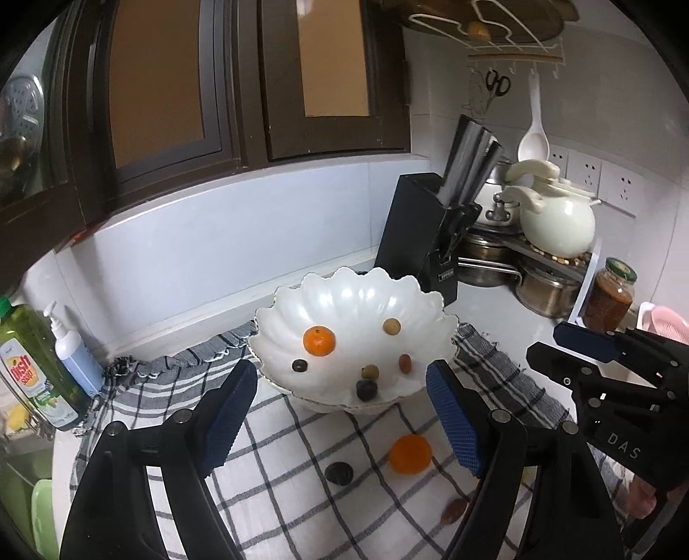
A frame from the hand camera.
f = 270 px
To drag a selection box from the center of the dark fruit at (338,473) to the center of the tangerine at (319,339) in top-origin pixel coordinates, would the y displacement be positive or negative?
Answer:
negative
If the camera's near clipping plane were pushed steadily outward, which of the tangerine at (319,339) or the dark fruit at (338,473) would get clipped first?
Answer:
the dark fruit
